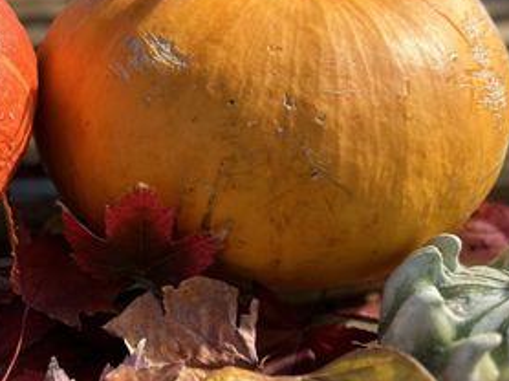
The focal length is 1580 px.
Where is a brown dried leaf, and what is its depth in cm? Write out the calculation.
Location: (189, 330)
Endpoints: (107, 328), (253, 332)
Apparent size = √((253 - 107)² + (332 - 328)²) = 146 px
Real size ≈ 5.4 cm
Depth = focal length × real size / apparent size = 1580 × 5.4 / 146 = 58.4 cm
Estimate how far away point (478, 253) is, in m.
0.670
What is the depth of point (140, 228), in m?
0.604
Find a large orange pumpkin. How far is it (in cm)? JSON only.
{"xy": [282, 103], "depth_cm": 60.0}
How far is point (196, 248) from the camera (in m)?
0.608
